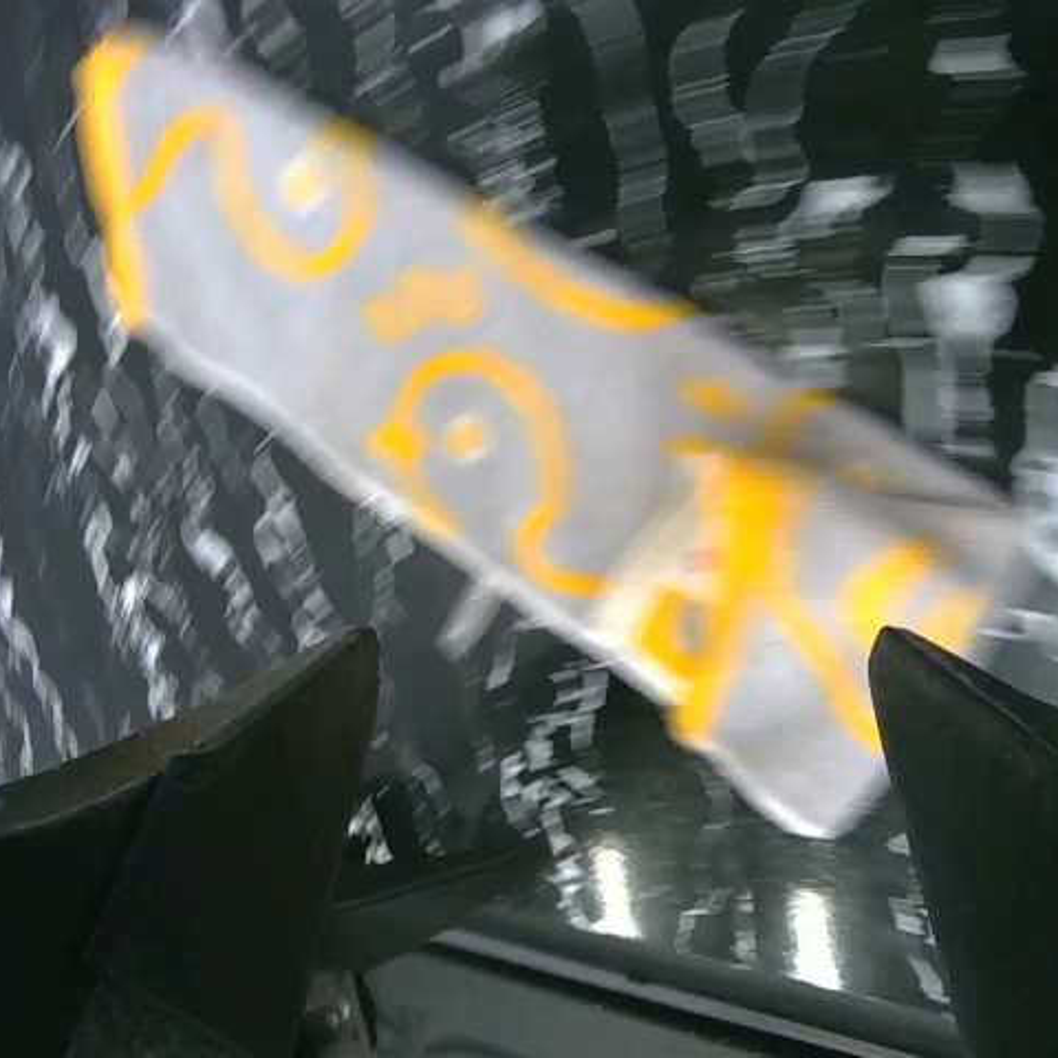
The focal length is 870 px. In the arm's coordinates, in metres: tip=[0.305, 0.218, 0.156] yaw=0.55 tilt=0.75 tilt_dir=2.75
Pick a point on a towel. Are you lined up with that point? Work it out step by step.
Towel: pixel (704, 519)
Spot straight below the gripper: (840, 491)
Gap right in the image ≈ -0.045 m
Gap up in the image ≈ -0.014 m
Image right, in the arm's axes = (cos(yaw), sin(yaw)) = (cos(0.55), sin(0.55)) = (0.853, 0.523)
Image up, in the arm's axes = (-sin(yaw), cos(yaw)) = (-0.523, 0.853)
Move = gap right × image right + gap up × image up = -0.045 × (0.853, 0.523) + (-0.014) × (-0.523, 0.853) = (-0.031, -0.035) m
Target = tip + move = (0.305, 0.218) + (-0.031, -0.035) = (0.274, 0.183) m
Length of the move = √((-0.031)² + (-0.035)²) = 0.047 m
Lined up (within 0.02 m)? 0.047 ≥ 0.02, so no
